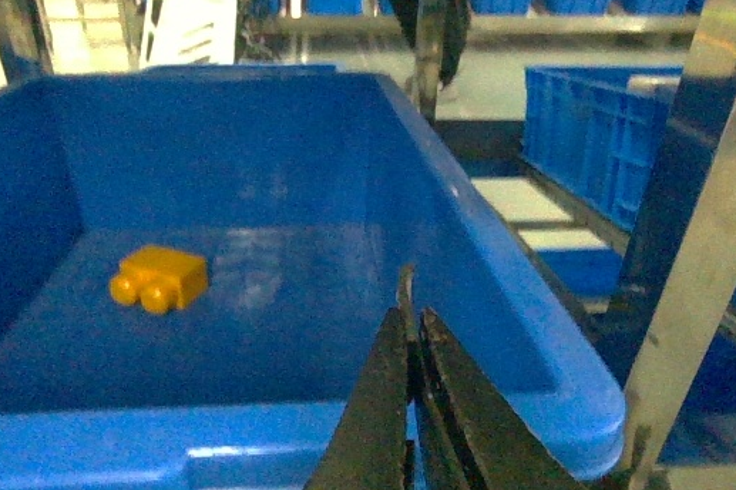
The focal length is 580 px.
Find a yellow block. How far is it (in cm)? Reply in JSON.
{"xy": [158, 277], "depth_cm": 48.6}
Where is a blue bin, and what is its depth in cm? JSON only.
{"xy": [245, 446], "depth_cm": 13.4}
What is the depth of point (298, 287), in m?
0.525
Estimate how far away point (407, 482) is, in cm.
9.4
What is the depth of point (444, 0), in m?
0.883
